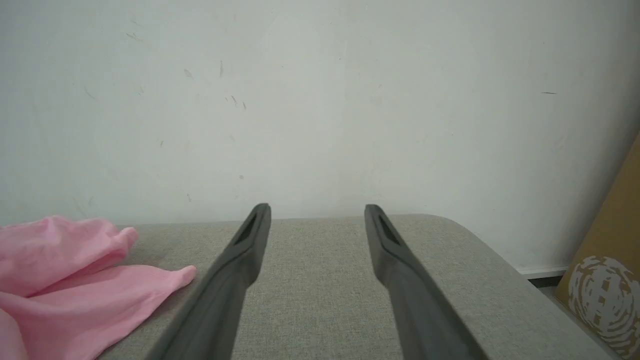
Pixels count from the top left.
How much extra distance from the camera does the point at (373, 117) have compared with the point at (268, 48)? Give it in inches. Answer in JSON.
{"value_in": 2.7}
Is the distance from the camera to the point at (451, 204) greater than the distance to the point at (251, 94)? Answer in JSON.
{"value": true}
Camera-to-point at (486, 207) range? Give it in inches. Answer in JSON.
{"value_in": 24.2}
Tell me the distance from the viewpoint to the point at (328, 302). Give it in inches. Answer in JSON.
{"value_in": 10.7}
Looking at this photo, what's the depth of the point at (546, 186)? Give it in inches. Answer in JSON.
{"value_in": 23.5}
Distance, the point at (328, 302) to the point at (546, 186)? Give it in inches. Answer in JSON.
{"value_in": 26.0}
